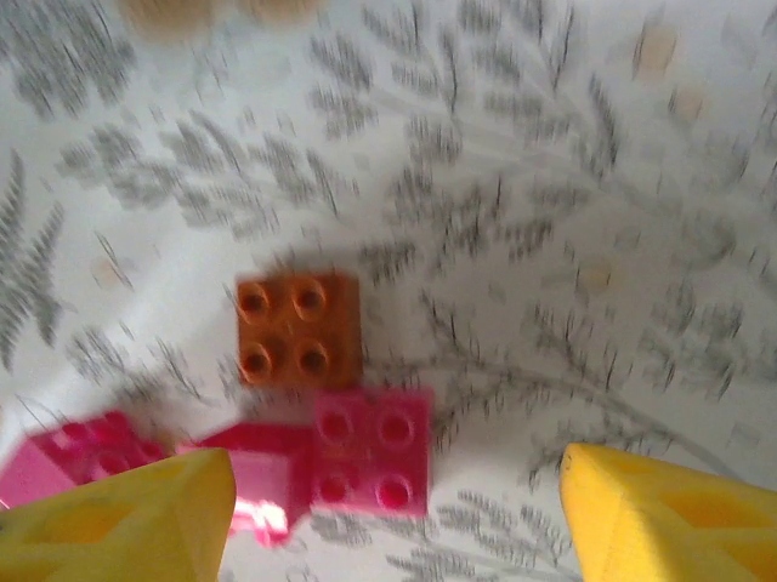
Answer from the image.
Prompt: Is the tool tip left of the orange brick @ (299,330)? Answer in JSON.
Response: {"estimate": false}

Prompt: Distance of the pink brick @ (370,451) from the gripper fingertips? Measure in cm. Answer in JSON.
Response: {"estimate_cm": 3.0}

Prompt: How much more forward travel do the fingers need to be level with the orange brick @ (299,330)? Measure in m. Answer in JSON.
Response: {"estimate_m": 0.043}

